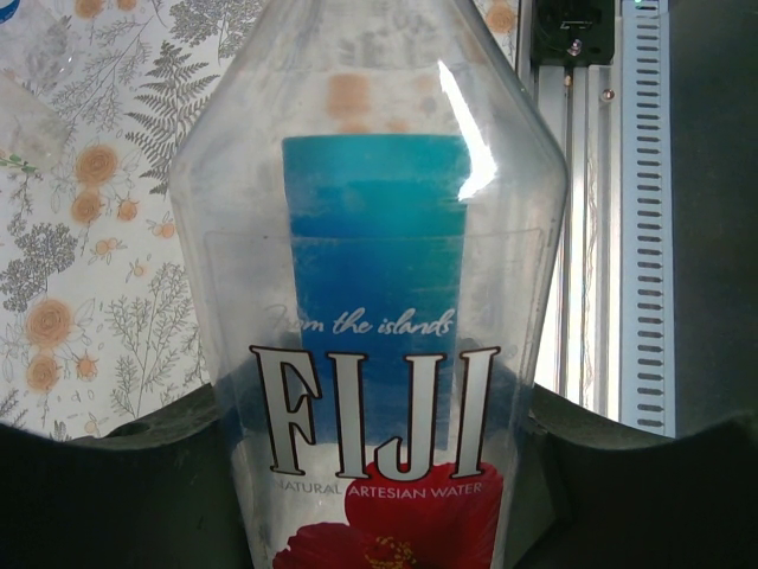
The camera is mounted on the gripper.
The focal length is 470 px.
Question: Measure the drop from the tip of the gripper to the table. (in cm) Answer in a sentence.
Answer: The tool tip's height over the table is 22.4 cm.

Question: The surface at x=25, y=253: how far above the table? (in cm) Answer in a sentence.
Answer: The surface at x=25, y=253 is 0.0 cm above the table.

